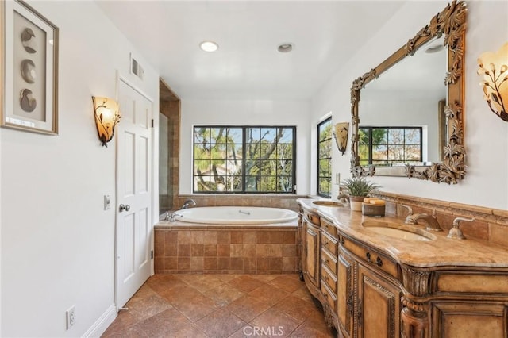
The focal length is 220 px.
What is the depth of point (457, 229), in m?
1.08
